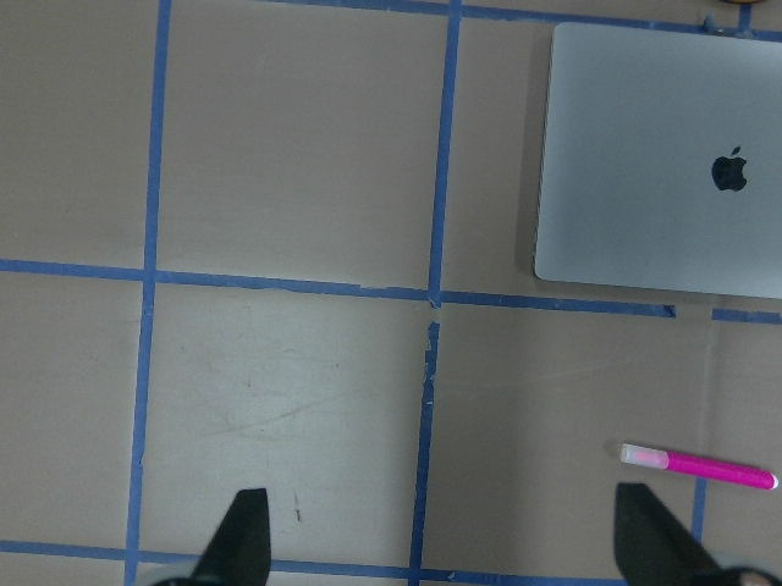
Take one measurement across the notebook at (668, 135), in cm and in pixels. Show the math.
Actual span ≈ 21.3 cm
Endpoints: (657, 288), (677, 33)
Span in the image = √((677 − 657)² + (288 − 33)²) = 256 px
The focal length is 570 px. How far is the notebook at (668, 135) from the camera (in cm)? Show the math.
Distance = focal length × actual span ÷ span in the image = 570 × 21.3 ÷ 256 = 47.4 cm
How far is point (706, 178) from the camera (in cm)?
47.2
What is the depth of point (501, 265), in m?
0.476
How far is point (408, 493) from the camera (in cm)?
48.2
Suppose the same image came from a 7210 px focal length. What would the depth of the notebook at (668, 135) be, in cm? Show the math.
Distance = focal length × actual span ÷ span in the image = 7210 × 21.3 ÷ 256 = 599.9 cm
